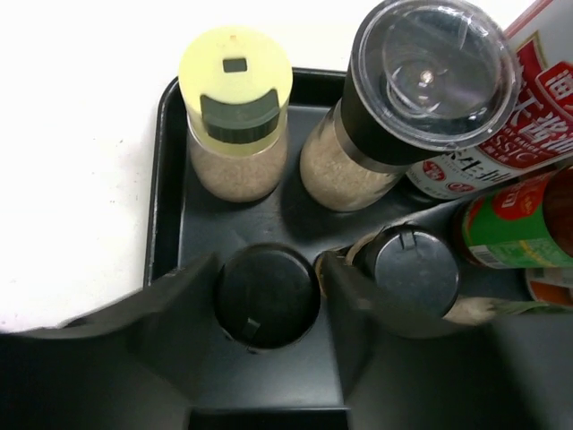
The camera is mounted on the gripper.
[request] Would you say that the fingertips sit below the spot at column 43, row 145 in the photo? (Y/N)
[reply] Y
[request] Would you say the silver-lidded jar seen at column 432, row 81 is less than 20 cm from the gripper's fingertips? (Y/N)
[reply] Y
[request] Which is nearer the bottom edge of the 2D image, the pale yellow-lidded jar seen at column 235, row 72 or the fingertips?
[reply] the fingertips
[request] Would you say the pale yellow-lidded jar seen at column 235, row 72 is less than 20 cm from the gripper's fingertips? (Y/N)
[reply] Y
